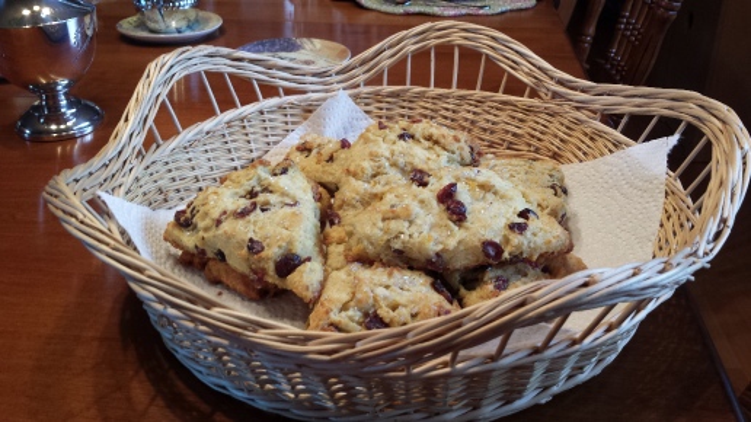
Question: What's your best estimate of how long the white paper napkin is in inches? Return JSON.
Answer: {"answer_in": 11.9}

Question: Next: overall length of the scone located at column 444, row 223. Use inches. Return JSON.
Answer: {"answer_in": 4.6}

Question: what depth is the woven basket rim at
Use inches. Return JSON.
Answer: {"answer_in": 13.7}

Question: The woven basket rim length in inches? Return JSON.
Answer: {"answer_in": 10.9}

